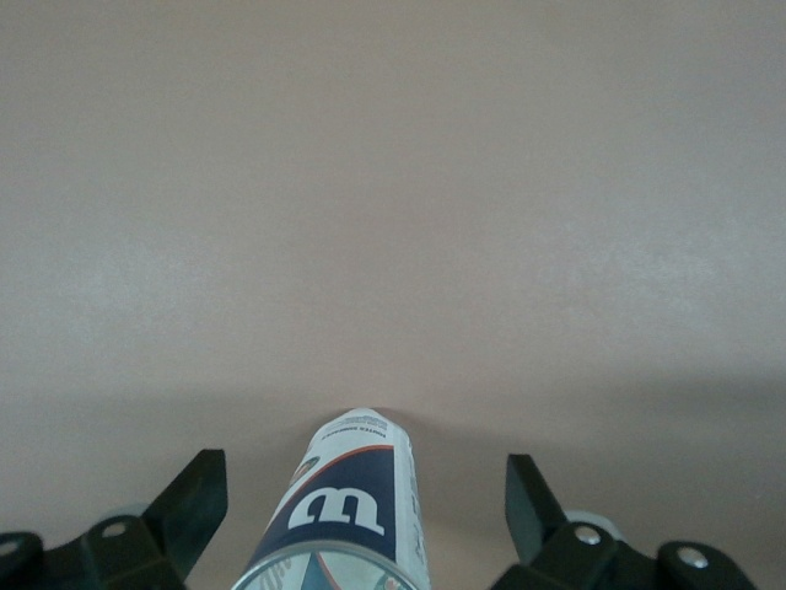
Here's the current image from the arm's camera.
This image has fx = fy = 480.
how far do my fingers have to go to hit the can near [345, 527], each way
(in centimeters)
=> 1.0 cm to the left, 2.9 cm down and 2.0 cm forward.
